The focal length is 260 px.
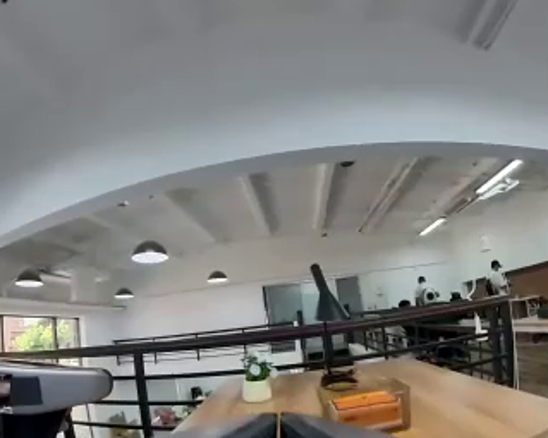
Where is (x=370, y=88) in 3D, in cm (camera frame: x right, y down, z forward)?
(75.0, -107.0, 201.4)

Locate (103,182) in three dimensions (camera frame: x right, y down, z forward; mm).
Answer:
(-1360, -346, 1940)

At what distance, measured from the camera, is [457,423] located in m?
0.40

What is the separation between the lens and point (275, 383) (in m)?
1.00

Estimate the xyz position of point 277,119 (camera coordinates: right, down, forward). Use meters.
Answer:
(0.025, -0.740, 1.949)

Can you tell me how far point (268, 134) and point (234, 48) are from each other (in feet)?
3.55

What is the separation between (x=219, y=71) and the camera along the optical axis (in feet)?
7.26

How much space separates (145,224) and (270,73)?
441.0cm

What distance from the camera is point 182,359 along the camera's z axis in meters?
6.38

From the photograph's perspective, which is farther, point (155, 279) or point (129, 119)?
point (155, 279)

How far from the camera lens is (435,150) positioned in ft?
6.05

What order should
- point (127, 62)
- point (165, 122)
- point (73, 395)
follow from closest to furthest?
point (73, 395) → point (165, 122) → point (127, 62)

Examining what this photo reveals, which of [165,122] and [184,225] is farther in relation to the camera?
[184,225]

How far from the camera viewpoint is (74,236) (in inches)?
203.47

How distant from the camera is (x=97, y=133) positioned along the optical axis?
2.17m

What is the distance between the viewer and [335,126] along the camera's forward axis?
1.88 metres

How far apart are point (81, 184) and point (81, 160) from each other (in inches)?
10.74

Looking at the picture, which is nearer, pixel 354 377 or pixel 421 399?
pixel 421 399

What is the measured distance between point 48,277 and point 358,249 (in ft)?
24.48

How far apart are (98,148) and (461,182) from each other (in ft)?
19.16

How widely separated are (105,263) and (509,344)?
7.53m

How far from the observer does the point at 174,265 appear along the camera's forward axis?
707.9cm

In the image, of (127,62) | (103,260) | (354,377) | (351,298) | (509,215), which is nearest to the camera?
(354,377)
